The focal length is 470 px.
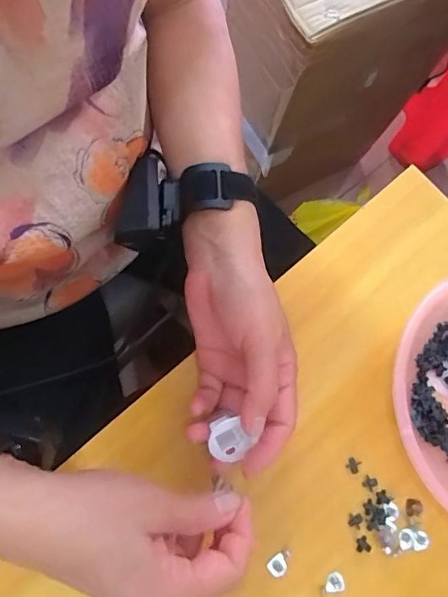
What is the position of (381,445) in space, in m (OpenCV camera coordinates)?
(0.115, 0.106, 0.365)

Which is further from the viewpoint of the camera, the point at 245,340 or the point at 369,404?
the point at 369,404

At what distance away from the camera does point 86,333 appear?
50.3cm

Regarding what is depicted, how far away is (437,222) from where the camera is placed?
16.06 inches

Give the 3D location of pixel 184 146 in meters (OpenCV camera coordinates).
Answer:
(-0.029, -0.111, 0.336)

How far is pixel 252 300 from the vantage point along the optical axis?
30.5 cm

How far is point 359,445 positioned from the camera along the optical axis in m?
0.363

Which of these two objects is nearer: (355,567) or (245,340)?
(245,340)

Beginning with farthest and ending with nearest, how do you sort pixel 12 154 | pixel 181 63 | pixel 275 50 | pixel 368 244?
1. pixel 275 50
2. pixel 368 244
3. pixel 181 63
4. pixel 12 154

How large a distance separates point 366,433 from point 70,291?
0.864ft

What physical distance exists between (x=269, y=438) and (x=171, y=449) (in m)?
0.083

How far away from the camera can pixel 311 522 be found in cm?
35.2

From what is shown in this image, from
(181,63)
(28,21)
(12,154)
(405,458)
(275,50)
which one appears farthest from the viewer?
(275,50)

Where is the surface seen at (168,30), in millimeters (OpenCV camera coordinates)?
(-40, -194, 325)

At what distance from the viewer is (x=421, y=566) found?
35.3 centimetres

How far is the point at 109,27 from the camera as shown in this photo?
0.845ft

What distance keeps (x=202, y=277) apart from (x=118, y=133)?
120 mm

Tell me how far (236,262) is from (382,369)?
0.498 ft

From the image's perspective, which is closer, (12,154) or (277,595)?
(12,154)

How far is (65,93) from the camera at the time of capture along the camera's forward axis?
266 millimetres

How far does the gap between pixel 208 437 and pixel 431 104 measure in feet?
2.646

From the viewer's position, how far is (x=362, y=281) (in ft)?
1.288

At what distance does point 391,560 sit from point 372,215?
10.17 inches
